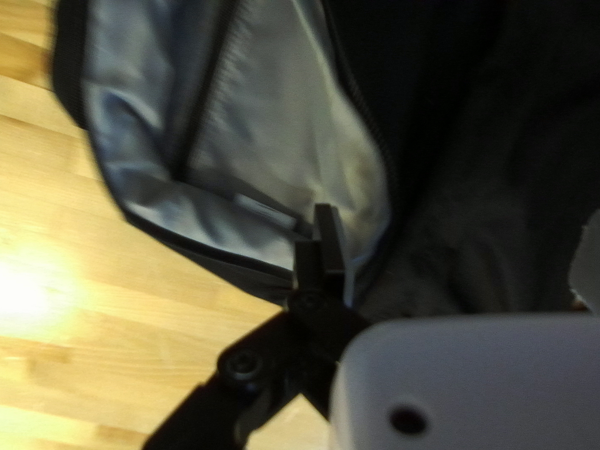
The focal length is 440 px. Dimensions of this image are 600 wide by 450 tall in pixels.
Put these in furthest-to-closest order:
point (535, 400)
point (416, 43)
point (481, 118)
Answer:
point (481, 118) > point (416, 43) > point (535, 400)

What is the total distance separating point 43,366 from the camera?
1.260 feet

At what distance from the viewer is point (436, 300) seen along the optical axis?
0.375 m

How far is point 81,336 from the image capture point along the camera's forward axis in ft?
1.249

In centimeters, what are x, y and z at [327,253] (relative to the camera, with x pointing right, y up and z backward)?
(0.7, -0.8, -11.8)

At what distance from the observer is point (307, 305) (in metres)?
0.104

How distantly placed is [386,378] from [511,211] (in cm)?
31.9

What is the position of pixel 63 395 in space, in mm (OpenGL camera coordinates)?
(-216, -156, -395)

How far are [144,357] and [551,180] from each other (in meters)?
0.372

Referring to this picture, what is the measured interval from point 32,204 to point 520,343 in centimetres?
36.8

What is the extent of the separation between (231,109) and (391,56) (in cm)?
12.1

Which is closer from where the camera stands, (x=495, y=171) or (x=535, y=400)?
(x=535, y=400)

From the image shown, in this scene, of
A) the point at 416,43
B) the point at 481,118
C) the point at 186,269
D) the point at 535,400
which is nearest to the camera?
the point at 535,400

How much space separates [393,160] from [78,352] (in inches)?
12.49

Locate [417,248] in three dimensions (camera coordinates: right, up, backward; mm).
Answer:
(97, -20, -370)

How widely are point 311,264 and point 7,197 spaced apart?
0.319 metres

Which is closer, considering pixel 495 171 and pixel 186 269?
pixel 495 171

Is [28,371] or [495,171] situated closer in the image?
[495,171]

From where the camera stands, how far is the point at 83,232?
1.163 feet

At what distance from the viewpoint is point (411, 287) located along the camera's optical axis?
376 millimetres

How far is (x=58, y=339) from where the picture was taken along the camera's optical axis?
14.91 inches

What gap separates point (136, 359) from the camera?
0.395 meters

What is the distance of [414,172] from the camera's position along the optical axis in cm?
35.3
